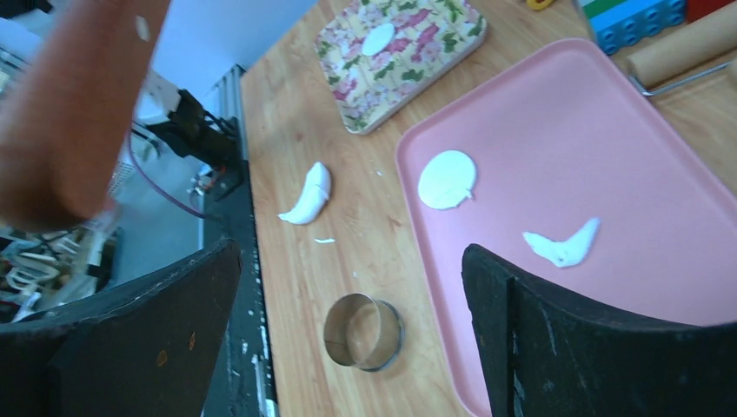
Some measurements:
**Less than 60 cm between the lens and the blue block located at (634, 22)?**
yes

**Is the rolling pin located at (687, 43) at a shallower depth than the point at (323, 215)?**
yes

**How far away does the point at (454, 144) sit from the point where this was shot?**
~40.2 cm

